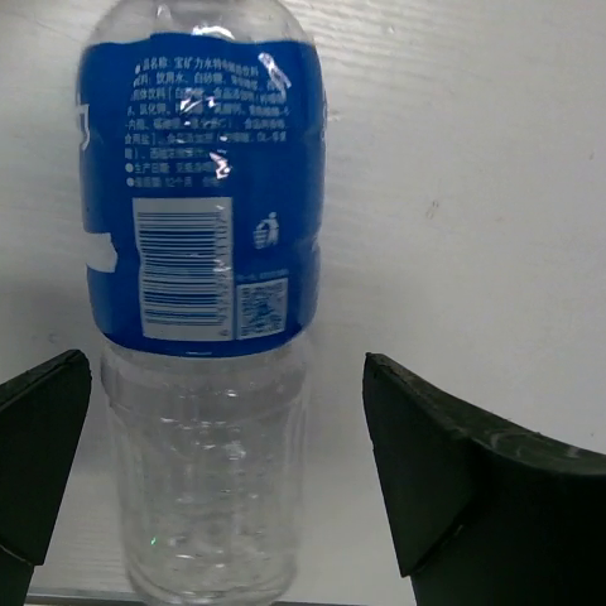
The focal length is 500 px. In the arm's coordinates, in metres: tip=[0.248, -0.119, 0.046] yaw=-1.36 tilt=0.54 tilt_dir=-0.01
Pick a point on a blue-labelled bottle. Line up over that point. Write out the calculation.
Blue-labelled bottle: pixel (202, 116)
Going straight down, the gripper lands at: (215, 318)
Error right in the picture ~ -0.005 m
Error up in the picture ~ 0.069 m
Picture right, in the arm's axes = (cos(yaw), sin(yaw)) = (cos(-1.36), sin(-1.36)) = (0.209, -0.978)
Picture up, in the arm's axes = (-sin(yaw), cos(yaw)) = (0.978, 0.209)
Move = error right * picture right + error up * picture up = -0.005 * (0.209, -0.978) + 0.069 * (0.978, 0.209) = (0.066, 0.019) m
Target = tip + move = (0.248, -0.119) + (0.066, 0.019) = (0.314, -0.100) m
Length of the move = sqrt(0.066**2 + 0.019**2) = 0.069 m
Lined up to begin with (within 0.02 m)? 0.069 >= 0.02, so no
